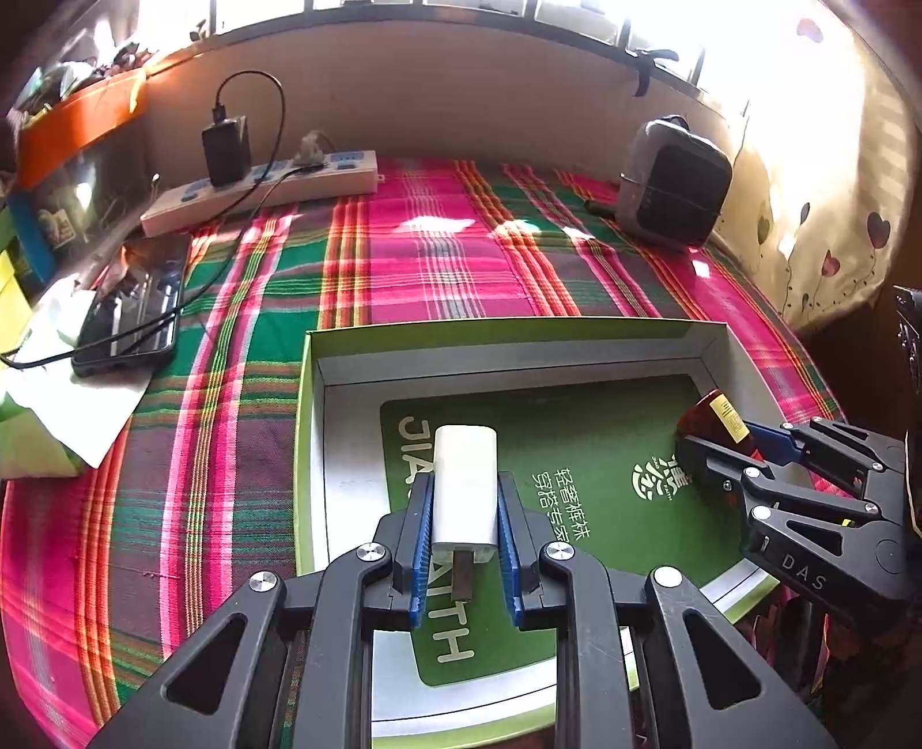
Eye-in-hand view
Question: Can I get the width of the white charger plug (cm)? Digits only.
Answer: 1.8

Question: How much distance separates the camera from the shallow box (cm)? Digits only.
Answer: 16.1

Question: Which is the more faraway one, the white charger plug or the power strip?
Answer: power strip

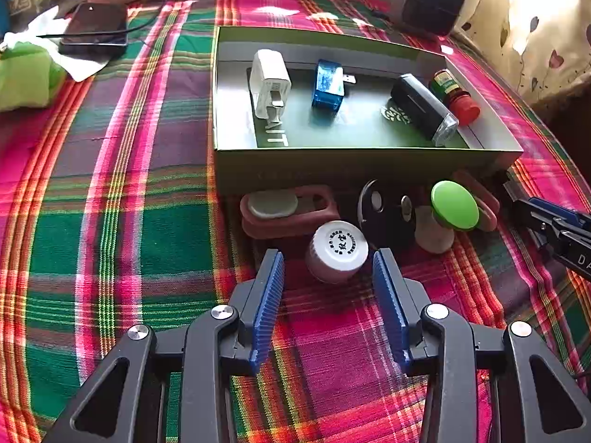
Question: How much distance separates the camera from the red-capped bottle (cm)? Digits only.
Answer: 24.6

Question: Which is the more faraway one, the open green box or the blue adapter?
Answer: blue adapter

